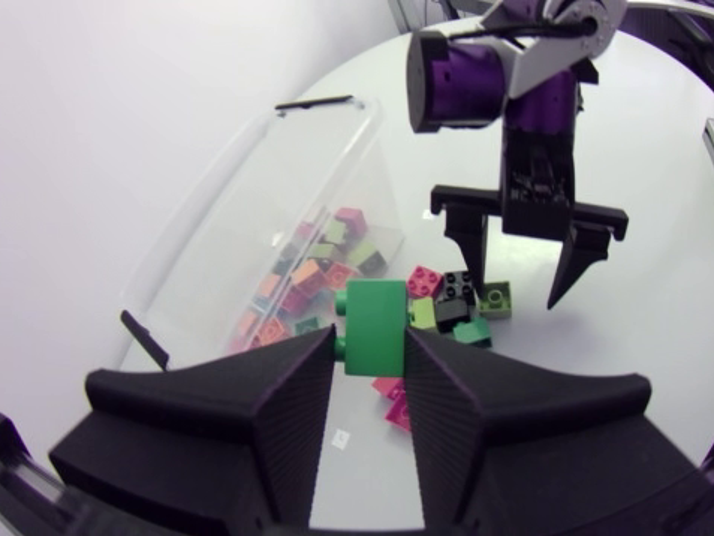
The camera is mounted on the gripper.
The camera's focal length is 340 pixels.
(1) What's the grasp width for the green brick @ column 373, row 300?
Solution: 1.7 cm
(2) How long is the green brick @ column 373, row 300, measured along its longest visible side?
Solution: 2.9 cm
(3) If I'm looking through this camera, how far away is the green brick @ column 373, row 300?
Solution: 10.1 cm
